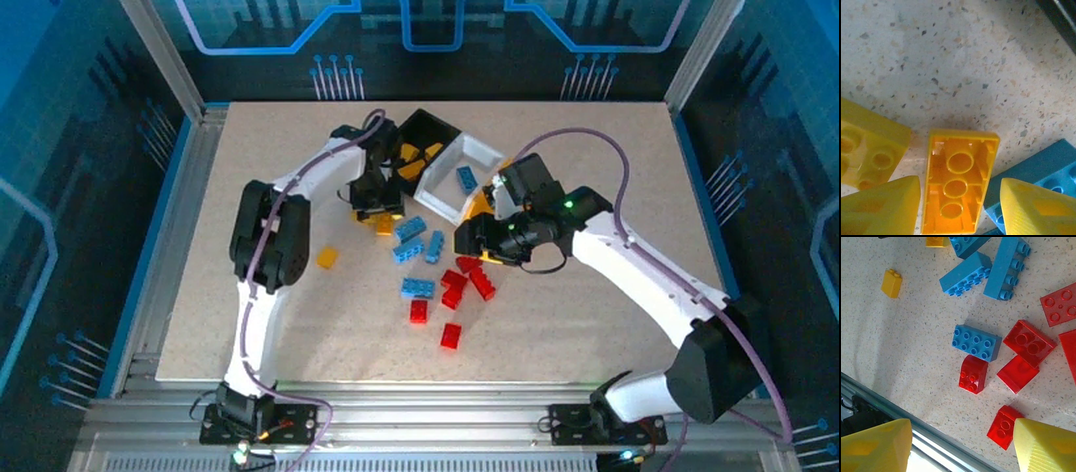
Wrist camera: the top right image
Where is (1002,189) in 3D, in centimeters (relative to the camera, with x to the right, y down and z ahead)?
(2.1, 3.3, 8.8)

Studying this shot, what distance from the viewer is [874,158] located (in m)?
0.084

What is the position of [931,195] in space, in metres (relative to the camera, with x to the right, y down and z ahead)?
(-0.014, 0.042, 0.102)

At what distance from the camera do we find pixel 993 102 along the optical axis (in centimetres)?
10.2

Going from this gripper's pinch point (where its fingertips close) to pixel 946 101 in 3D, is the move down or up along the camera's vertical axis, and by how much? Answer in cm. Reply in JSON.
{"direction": "up", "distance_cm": 4.2}

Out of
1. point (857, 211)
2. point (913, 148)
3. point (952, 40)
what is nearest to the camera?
point (857, 211)

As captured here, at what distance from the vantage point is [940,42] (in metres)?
0.087

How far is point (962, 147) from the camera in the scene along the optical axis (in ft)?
0.286

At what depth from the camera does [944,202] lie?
0.099 m

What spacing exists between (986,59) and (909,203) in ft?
0.240

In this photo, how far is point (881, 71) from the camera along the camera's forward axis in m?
0.088

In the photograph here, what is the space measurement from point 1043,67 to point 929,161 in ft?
0.243

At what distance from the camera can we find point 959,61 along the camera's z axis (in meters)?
0.091

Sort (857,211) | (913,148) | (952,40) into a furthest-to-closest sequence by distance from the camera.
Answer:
(913,148)
(952,40)
(857,211)

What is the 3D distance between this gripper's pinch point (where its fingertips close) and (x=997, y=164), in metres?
0.037

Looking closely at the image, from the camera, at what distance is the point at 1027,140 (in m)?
0.116

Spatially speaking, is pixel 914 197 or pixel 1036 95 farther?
pixel 1036 95

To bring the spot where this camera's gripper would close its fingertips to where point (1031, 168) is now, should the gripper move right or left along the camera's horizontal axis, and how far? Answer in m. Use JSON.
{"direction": "right", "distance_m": 0.043}

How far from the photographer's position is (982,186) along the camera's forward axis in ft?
0.319

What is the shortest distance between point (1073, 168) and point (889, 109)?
104mm

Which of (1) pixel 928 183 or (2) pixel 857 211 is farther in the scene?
(1) pixel 928 183

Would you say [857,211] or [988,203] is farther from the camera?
[988,203]

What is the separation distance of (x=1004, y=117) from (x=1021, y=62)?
1.21 inches

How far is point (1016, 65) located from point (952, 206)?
0.081 m

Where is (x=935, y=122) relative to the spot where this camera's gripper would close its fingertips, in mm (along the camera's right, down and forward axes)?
(-13, -31, 9)

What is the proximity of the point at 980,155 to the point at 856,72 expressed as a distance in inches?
2.78

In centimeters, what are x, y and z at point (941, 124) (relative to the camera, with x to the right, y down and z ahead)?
(-0.9, 0.4, 10.4)
